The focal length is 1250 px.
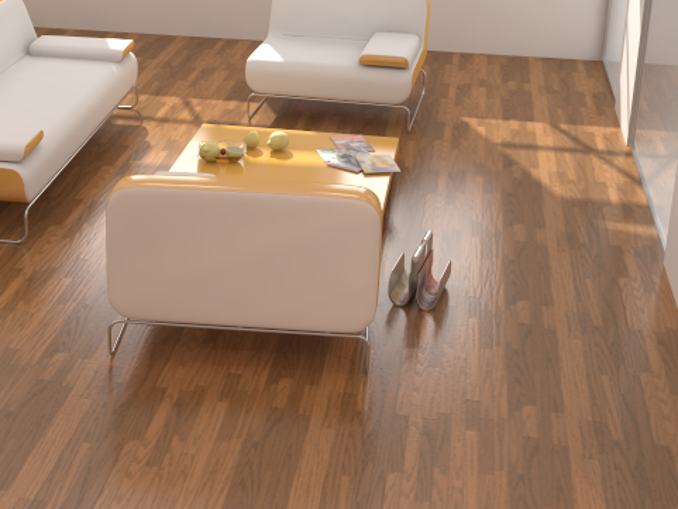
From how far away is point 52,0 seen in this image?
8.67 m

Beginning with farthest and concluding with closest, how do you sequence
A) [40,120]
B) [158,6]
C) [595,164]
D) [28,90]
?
[158,6], [595,164], [28,90], [40,120]

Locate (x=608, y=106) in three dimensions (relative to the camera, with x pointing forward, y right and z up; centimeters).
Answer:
(744, 156, 87)

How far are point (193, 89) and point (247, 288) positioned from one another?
3.48m

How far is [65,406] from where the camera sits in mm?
4042

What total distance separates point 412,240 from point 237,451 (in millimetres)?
1831

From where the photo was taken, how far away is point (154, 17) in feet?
28.3

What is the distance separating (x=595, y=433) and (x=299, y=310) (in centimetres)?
101

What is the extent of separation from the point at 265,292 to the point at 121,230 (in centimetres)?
52

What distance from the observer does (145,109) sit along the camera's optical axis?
277 inches

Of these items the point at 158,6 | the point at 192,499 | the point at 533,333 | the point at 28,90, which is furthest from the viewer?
the point at 158,6

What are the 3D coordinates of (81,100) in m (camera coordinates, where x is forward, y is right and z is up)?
(5.96, -1.25, 0.74)

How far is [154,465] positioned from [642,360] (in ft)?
5.96

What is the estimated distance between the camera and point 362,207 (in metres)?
4.07

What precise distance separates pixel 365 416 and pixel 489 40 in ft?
15.9

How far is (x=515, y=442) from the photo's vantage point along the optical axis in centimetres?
402

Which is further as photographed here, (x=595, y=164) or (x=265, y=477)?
(x=595, y=164)

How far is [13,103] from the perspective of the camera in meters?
5.82

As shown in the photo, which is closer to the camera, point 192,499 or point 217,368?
point 192,499

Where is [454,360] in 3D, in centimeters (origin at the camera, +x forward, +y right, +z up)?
(448, 40, -37)

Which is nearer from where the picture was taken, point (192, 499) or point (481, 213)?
point (192, 499)

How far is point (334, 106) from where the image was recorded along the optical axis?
7.23 metres

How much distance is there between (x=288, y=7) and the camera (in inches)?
286
